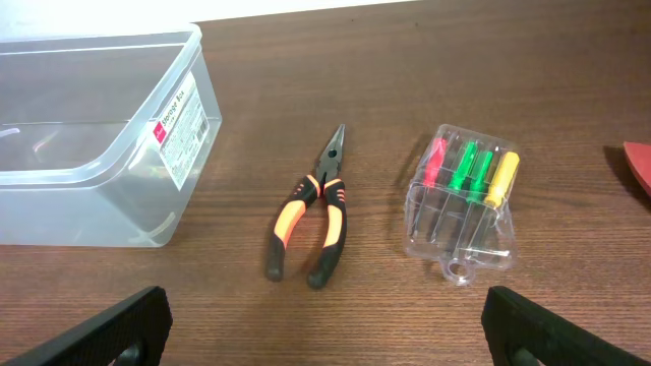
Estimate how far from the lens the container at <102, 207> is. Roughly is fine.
8 in or so.
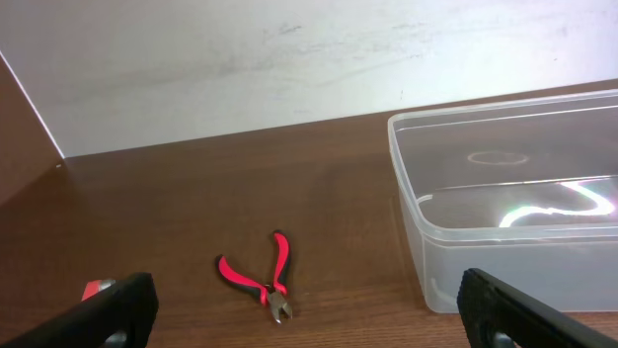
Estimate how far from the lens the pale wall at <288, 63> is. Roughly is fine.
22 in or so.
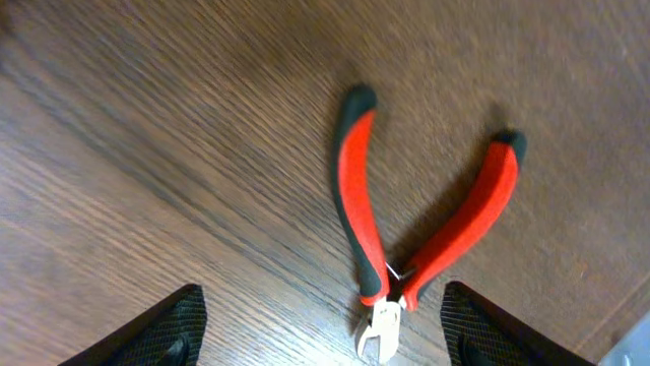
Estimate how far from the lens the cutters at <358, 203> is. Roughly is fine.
5 in or so.
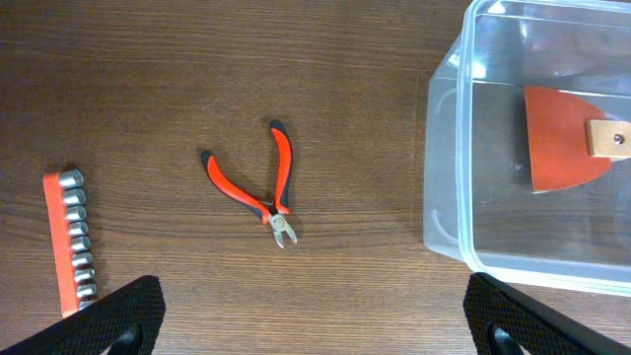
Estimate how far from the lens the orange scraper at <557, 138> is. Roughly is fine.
12 in or so.
